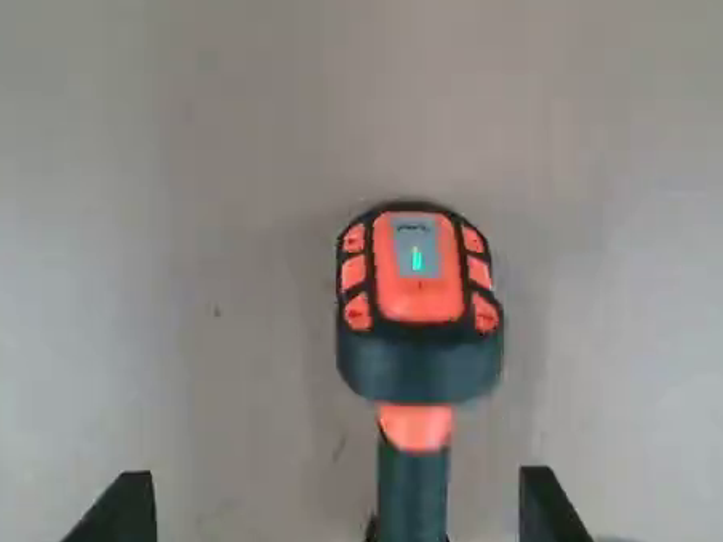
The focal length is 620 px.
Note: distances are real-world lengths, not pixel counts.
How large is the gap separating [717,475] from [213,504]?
28.0 centimetres

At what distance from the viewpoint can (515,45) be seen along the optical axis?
295 mm

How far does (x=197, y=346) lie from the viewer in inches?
13.25

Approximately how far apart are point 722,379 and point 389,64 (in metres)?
0.240

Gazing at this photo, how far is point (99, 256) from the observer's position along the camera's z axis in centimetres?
32.9

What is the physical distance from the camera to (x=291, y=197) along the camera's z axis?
317 mm

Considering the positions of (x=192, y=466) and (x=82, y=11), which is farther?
(x=192, y=466)

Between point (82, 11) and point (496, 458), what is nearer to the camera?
point (82, 11)

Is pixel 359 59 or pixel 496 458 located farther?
pixel 496 458

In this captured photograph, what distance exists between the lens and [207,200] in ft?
1.050

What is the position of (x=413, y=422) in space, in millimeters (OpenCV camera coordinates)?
(22, 63, 258)

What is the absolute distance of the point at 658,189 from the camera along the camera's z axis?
306 mm

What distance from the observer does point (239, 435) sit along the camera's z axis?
1.134 feet

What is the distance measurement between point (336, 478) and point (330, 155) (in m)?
0.177

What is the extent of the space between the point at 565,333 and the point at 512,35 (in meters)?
0.154

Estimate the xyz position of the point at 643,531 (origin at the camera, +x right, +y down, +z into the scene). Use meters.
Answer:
(0.158, 0.146, 0.344)

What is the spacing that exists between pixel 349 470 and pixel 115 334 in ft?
0.484

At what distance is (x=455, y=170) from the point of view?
1.017 ft

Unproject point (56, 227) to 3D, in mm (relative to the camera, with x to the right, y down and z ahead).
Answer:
(-160, -23, 327)

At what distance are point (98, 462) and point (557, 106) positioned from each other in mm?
314

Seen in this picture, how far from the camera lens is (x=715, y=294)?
315mm
